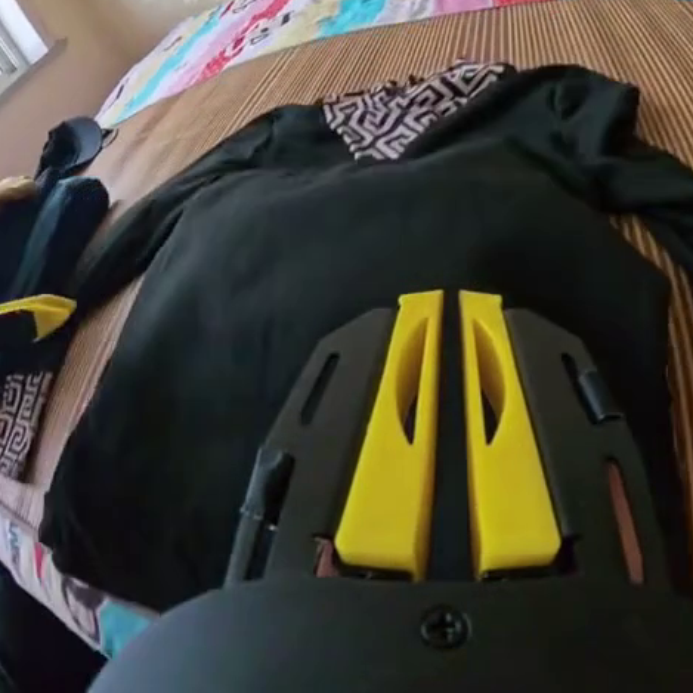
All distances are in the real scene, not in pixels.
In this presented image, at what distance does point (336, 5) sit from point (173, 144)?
530 millimetres

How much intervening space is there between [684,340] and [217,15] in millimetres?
1733

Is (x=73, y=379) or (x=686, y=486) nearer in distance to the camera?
(x=686, y=486)

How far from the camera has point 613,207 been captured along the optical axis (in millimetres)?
261

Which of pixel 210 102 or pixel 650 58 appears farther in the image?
pixel 210 102

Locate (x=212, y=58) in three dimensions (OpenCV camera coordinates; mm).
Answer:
(-391, -725, 905)

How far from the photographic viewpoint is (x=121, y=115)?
99.8 centimetres

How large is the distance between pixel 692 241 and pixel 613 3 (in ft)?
1.768

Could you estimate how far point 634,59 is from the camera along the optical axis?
0.335 metres

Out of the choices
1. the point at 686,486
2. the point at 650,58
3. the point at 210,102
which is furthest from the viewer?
the point at 210,102

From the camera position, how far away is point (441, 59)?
0.476 meters

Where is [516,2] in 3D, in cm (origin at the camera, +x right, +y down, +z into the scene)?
(26.2, -59.4, 51.0)

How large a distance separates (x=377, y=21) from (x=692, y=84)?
59.6 cm

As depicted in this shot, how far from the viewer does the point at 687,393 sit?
18.5cm

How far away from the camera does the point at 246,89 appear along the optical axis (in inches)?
26.35

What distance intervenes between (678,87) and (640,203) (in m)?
0.224

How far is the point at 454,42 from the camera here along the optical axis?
49.4 centimetres

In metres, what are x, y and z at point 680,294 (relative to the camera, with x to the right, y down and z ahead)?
(0.219, -0.031, 0.211)

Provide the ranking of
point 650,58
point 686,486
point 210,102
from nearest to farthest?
point 686,486 < point 650,58 < point 210,102

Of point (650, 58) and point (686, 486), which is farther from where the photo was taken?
point (650, 58)

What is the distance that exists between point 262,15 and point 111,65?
1096 millimetres

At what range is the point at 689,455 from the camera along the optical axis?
6.78 inches

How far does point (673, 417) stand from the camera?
0.184m
